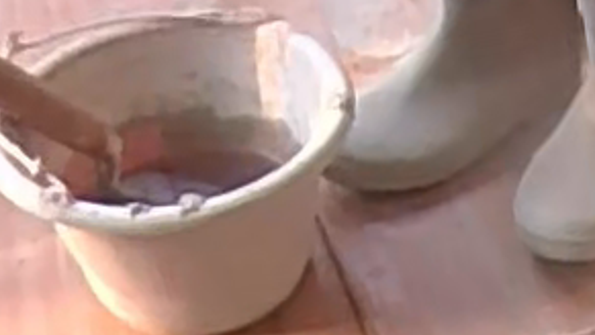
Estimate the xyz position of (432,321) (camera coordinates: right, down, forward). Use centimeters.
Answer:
(9.8, 11.3, 99.0)

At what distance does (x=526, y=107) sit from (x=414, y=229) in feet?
0.45

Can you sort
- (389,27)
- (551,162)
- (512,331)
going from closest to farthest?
(512,331), (551,162), (389,27)

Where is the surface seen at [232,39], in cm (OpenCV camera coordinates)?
(-5.0, -9.8, 105.5)

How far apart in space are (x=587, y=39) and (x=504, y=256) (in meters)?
0.19

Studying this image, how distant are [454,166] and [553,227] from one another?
14.3 centimetres

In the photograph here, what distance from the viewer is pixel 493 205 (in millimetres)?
1072

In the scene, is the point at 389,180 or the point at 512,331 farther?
the point at 389,180

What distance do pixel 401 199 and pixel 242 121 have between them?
141mm

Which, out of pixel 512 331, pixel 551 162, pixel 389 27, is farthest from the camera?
pixel 389 27

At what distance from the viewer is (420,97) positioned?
1.09m

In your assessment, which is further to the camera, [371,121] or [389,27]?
[389,27]

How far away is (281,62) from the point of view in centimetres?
103.1

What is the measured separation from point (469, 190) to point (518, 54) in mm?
117

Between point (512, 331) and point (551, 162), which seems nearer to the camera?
point (512, 331)

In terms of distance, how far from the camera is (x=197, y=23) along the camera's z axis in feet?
3.48

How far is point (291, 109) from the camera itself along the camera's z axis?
1.04 m

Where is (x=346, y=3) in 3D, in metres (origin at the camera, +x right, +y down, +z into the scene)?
(0.048, -0.161, 1.339)

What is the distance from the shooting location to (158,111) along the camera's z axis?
1091mm

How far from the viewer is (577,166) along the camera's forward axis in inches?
42.75

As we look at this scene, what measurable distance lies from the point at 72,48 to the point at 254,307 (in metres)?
0.24

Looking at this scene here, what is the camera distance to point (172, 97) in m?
1.08

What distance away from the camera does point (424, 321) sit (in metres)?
0.99
